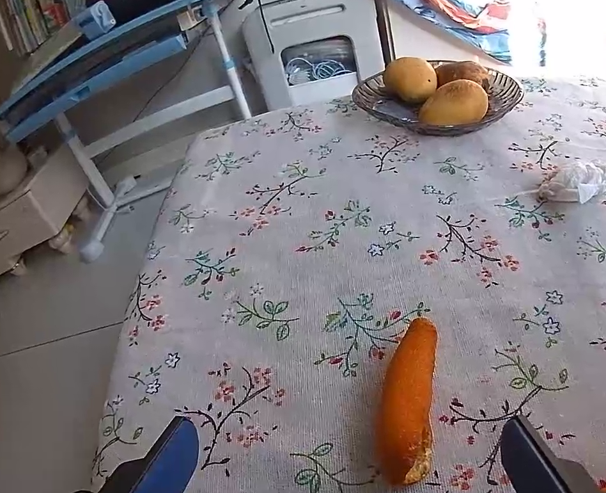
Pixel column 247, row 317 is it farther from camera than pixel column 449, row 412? yes
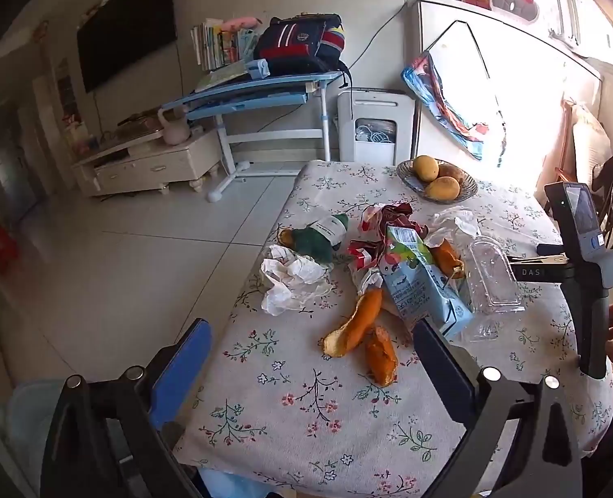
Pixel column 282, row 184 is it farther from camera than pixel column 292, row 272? yes
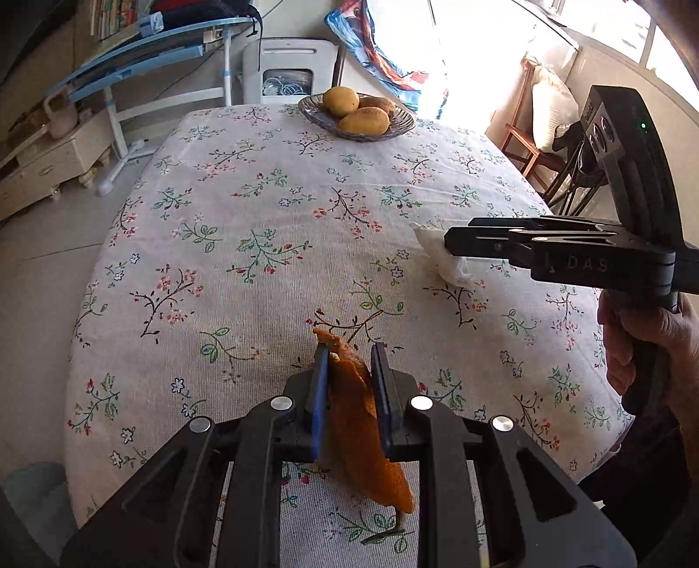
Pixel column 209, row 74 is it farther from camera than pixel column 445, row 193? yes
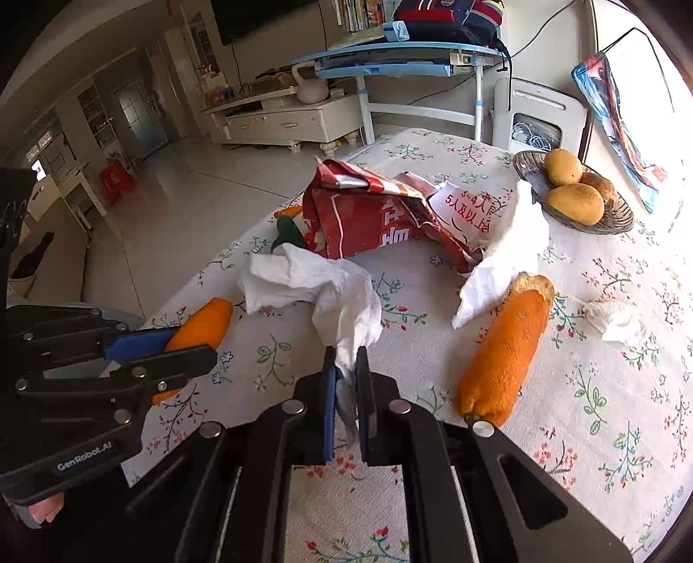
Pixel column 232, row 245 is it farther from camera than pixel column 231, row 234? no
